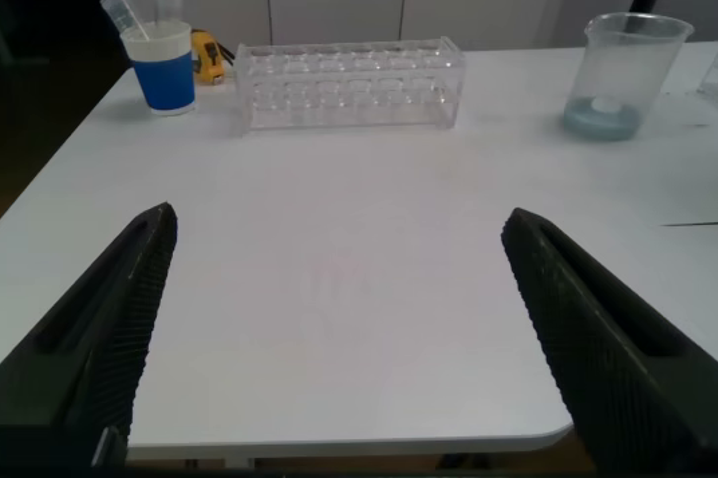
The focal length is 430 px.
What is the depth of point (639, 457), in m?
0.07
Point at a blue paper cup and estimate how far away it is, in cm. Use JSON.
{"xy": [160, 55], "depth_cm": 47.4}
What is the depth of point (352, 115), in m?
0.48
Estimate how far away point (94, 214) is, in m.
0.38
